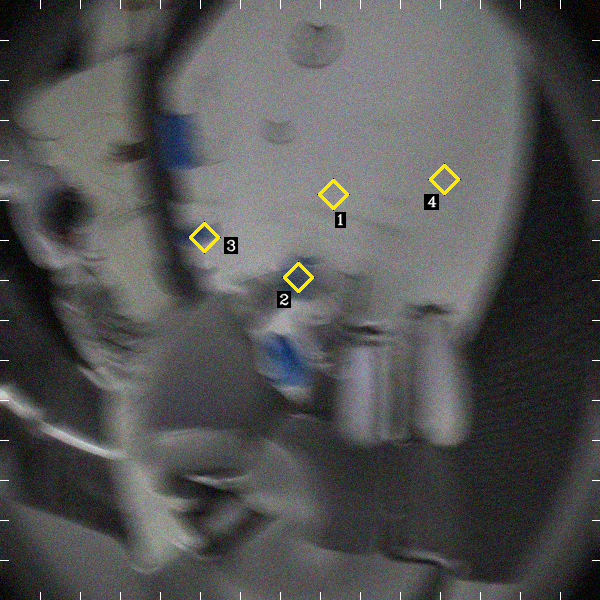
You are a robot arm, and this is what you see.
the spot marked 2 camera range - 125 mm.
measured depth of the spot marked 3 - 200 mm.
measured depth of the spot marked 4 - 65 mm.
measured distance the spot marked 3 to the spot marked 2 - 144 mm.
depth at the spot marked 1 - 100 mm.
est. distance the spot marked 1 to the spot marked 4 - 60 mm.
